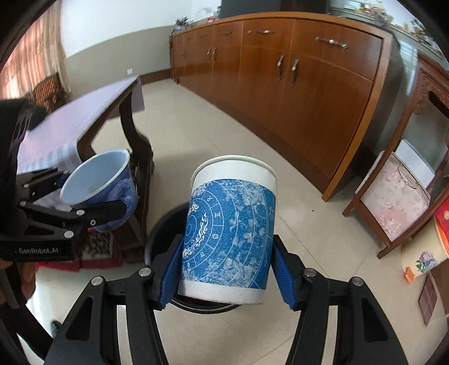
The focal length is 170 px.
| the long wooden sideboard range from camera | 0.516 m |
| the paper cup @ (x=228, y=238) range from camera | 0.085 m |
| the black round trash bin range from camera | 0.365 m |
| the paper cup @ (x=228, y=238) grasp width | 0.051 m |
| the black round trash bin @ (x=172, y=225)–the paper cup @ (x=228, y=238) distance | 0.309 m |
